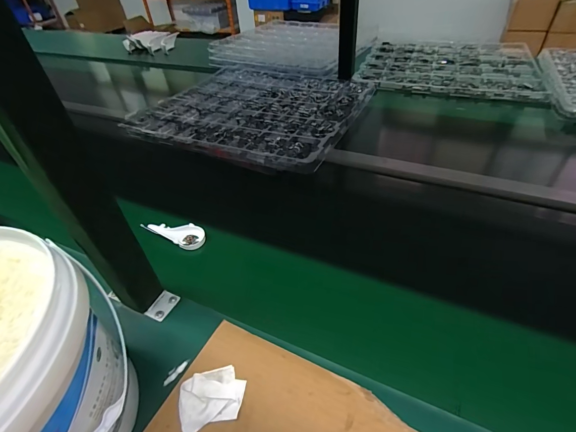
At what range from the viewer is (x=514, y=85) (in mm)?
886

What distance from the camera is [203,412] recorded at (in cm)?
32.0

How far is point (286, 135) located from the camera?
2.351 ft

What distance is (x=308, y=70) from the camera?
1.099m

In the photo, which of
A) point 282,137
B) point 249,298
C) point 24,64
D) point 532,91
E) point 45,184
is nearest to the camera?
point 24,64

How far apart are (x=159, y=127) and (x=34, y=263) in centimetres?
61.7

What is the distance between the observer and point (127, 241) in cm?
37.8

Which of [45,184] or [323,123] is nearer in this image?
[45,184]

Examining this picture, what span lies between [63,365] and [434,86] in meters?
1.033

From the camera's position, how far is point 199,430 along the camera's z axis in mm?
313

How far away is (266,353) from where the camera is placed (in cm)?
37.1

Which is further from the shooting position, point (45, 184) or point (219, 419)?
point (219, 419)

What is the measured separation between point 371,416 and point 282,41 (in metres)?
1.373

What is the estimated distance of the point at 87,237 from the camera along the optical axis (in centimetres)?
32.7

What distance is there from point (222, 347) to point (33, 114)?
0.294 metres

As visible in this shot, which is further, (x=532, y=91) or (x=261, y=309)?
(x=532, y=91)

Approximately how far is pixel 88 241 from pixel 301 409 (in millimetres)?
278

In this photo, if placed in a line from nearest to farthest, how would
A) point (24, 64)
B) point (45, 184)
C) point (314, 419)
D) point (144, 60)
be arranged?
point (24, 64)
point (45, 184)
point (314, 419)
point (144, 60)

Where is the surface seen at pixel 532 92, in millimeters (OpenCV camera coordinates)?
(646, -326, 844)

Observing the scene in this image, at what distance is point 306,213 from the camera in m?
0.717

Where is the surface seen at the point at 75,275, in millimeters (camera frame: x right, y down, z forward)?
(-175, 49, 263)

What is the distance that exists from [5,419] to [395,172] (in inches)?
25.79

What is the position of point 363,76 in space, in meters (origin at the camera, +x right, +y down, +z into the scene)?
(0.240, -0.444, 1.017)
